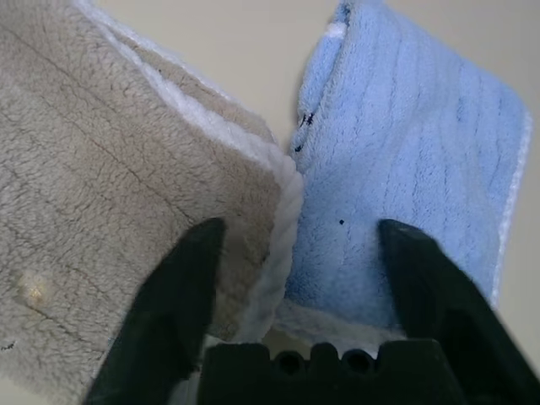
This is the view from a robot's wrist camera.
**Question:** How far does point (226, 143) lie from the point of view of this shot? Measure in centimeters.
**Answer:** 11.7cm

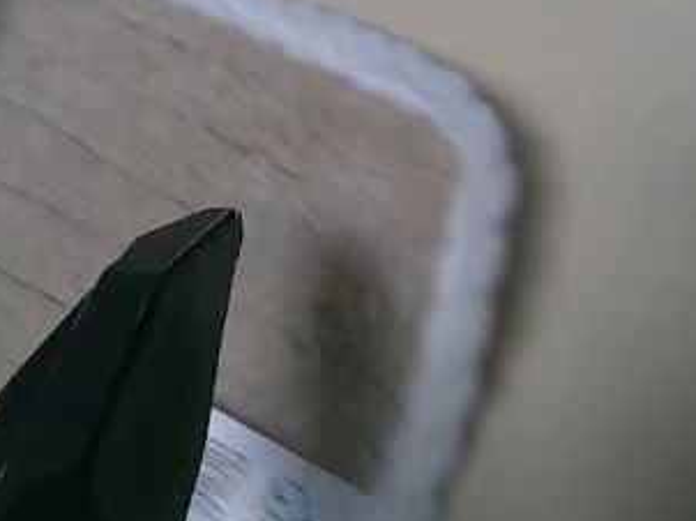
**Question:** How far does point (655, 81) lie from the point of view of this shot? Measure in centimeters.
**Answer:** 13.6cm

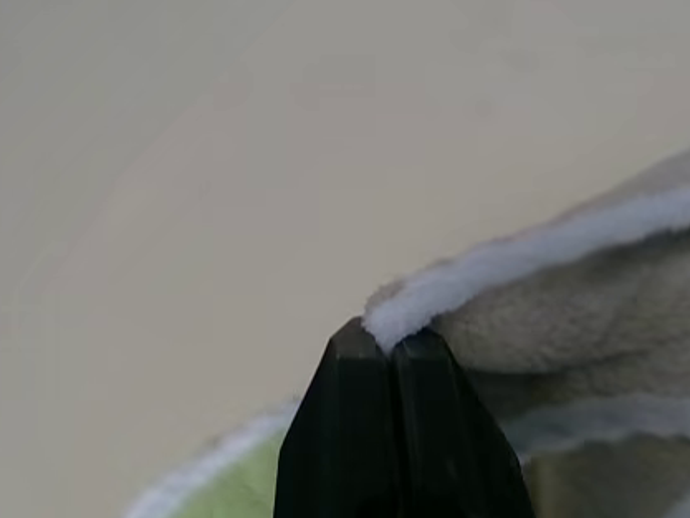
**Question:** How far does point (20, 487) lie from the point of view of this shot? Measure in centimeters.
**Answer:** 28.1cm

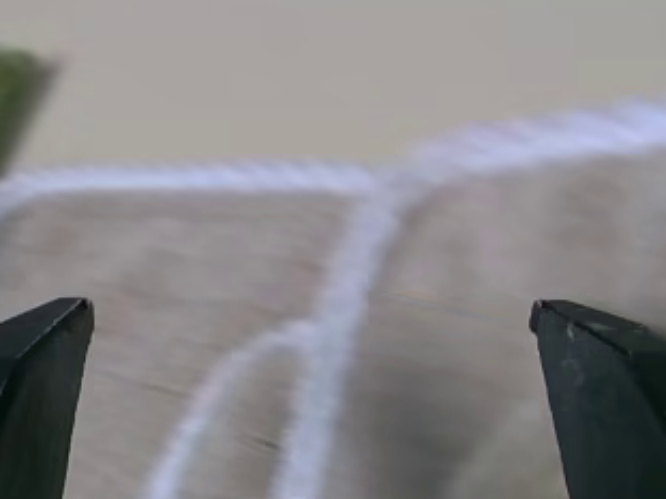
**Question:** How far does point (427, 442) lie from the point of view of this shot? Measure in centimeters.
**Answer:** 15.8cm

